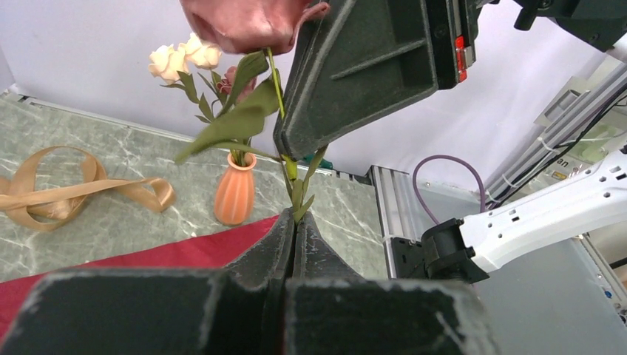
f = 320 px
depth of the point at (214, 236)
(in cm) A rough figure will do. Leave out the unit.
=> 47
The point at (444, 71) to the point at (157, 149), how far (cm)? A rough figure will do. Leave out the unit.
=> 54
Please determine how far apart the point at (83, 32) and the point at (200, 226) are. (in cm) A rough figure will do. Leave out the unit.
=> 38
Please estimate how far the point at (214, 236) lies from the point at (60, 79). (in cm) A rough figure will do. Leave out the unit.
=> 43
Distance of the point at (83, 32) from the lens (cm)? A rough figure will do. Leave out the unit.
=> 52
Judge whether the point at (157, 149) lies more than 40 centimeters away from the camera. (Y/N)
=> Y
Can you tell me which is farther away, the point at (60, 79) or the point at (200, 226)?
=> point at (60, 79)
